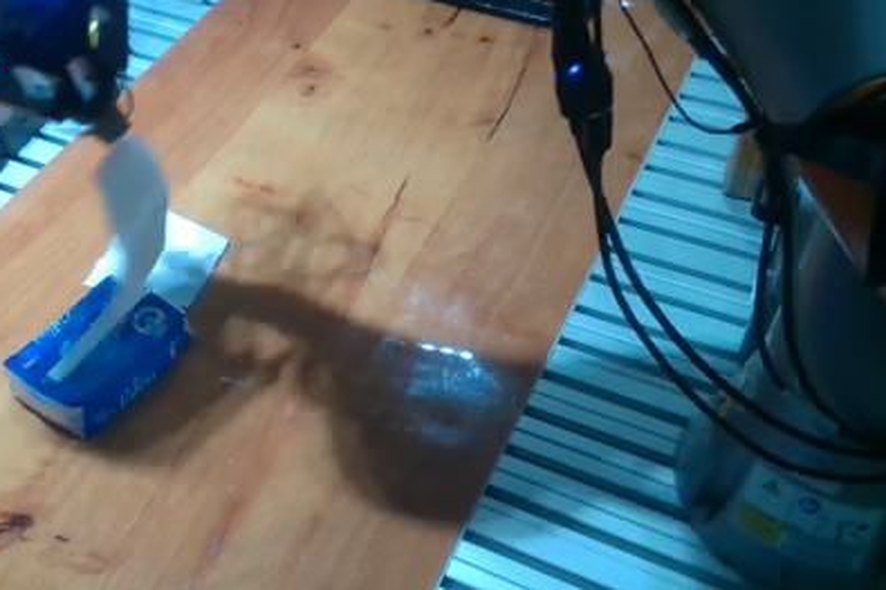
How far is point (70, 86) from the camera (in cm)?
76.8
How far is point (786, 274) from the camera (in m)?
0.70
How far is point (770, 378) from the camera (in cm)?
69.3
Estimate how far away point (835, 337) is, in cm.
66.6
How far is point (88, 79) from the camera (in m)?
0.80
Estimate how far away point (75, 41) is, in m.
0.75
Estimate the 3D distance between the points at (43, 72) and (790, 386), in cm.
56.7
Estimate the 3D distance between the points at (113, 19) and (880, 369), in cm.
58.9
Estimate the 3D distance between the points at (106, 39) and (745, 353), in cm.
53.1
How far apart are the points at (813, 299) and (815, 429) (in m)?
0.09
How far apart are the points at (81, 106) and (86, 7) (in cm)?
7.3
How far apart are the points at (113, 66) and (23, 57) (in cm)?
7.3
